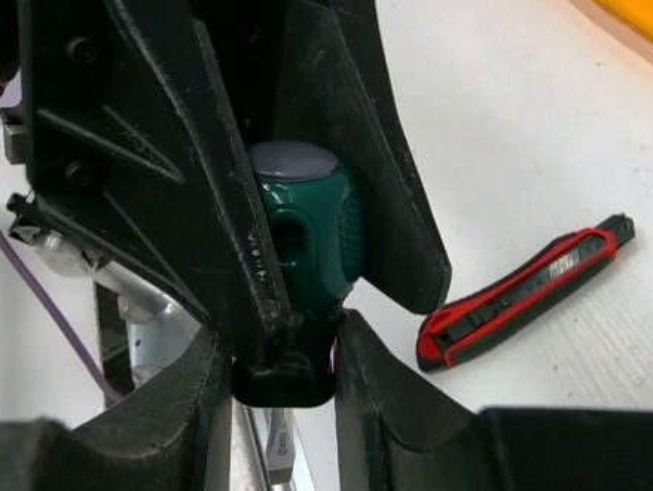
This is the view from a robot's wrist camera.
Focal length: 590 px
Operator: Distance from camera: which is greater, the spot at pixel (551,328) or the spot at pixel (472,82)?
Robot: The spot at pixel (472,82)
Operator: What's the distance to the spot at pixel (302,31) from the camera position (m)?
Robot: ~0.143 m
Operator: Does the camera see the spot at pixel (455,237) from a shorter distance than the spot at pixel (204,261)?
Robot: No
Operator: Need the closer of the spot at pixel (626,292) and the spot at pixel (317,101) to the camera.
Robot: The spot at pixel (317,101)
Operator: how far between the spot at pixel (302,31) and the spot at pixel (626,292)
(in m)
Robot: ~0.302 m
